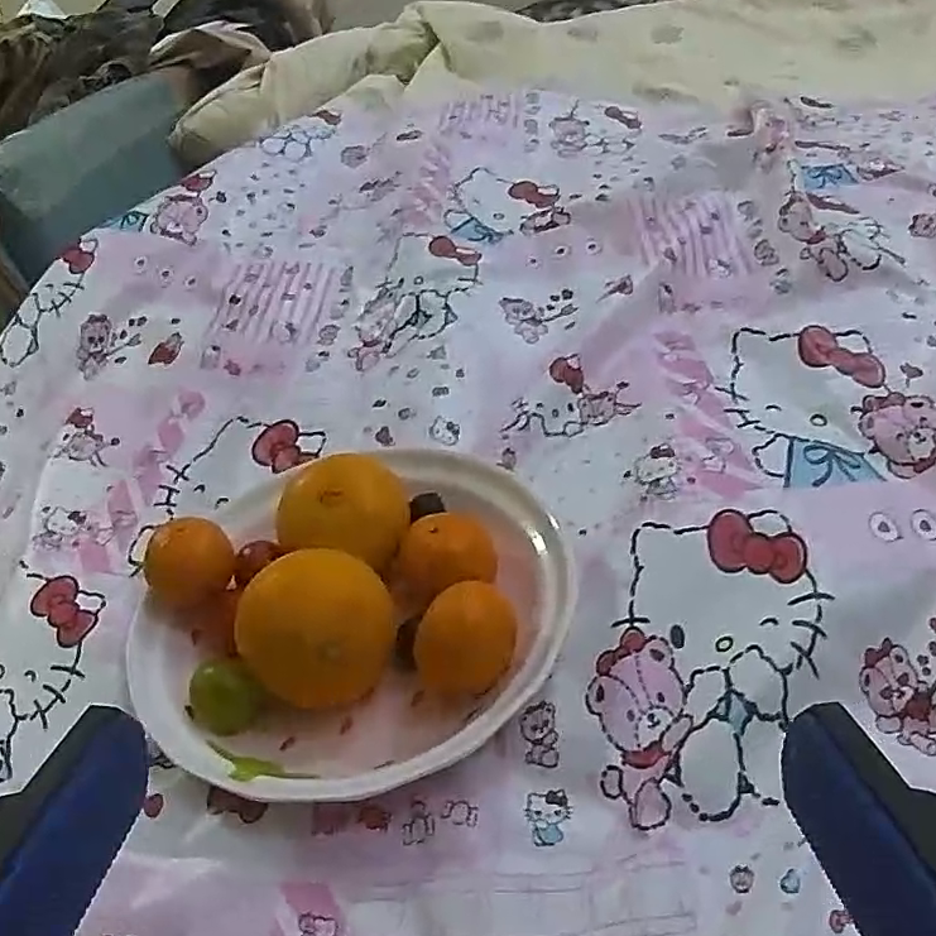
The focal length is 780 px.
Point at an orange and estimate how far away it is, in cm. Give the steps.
Position in the image: (316, 623)
Endpoints: (235, 629), (396, 629)
Size in pixels = 396 − 235 = 161 px
Physical size ≈ 6.3 cm
Depth = focal length × physical size / size in pixels = 780 × 6.3 / 161 = 30.5 cm
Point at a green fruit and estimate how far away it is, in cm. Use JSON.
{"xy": [225, 697], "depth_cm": 29.7}
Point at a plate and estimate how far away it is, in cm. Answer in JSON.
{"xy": [344, 754], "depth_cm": 29.0}
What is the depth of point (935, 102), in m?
0.68
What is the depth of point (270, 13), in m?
1.17
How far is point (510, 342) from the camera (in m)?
0.48
